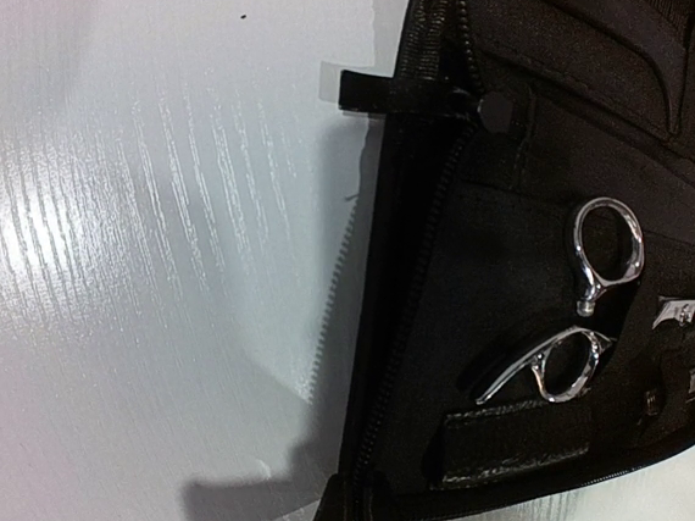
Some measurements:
Looking at this photo, is the surface at (648, 236) or the case pocket @ (510, 216) farther from where the picture was taken?
=> The surface at (648, 236), by depth.
Looking at this photo, is the surface at (176, 15) or the surface at (334, 437) farther from where the picture was taken?
=> The surface at (334, 437), by depth.
How much is the distance from the case pocket @ (510, 216) to the surface at (176, 15)? In inches, please.
=> 3.5 inches
What's the depth of the surface at (477, 289) in this frame? In inches, please.
=> I'd say 3.6 inches.
For the log: distance between the surface at (648, 236) and the surface at (334, 437)? In inches, please.
=> Just about 4.6 inches.
Using depth, how far is the surface at (477, 289) from the surface at (243, 319)? In inches, please.
=> Looks like 2.1 inches.
Compute the depth of the surface at (12, 465) in camera coordinates. In inches, please.
=> I'd estimate 2.8 inches.
how far away is the surface at (516, 28) from the camera in this shot
In inches, please.
=> 3.4 inches from the camera.
